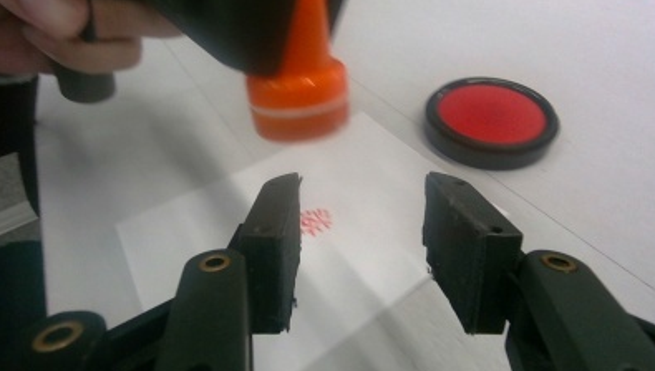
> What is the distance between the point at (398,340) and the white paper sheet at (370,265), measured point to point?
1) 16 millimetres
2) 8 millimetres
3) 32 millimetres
3)
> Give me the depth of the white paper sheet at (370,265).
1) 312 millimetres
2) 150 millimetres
2)
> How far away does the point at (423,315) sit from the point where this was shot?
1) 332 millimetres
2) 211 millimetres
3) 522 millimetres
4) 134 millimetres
4)
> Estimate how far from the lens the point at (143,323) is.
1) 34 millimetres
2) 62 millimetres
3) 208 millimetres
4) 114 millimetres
2)
